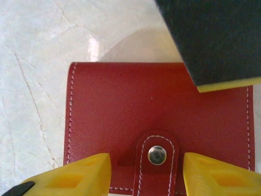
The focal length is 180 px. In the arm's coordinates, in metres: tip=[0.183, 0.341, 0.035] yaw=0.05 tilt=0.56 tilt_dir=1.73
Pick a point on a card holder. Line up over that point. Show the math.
Card holder: pixel (123, 104)
Spot straight below the gripper: (146, 162)
Offset right in the image ≈ -0.012 m
Offset up in the image ≈ 0.031 m
Image right, in the arm's axes = (cos(yaw), sin(yaw)) = (cos(0.05), sin(0.05)) = (0.999, 0.050)
Image up, in the arm's axes = (-sin(yaw), cos(yaw)) = (-0.050, 0.999)
Move = offset right × image right + offset up × image up = -0.012 × (0.999, 0.050) + 0.031 × (-0.050, 0.999) = (-0.014, 0.030) m
New position = tip + move = (0.183, 0.341) + (-0.014, 0.030) = (0.169, 0.371) m
Distance to move = √((-0.014)² + 0.030²) = 0.033 m
Lined up already (within 0.02 m)? 0.033 ≥ 0.02, so no
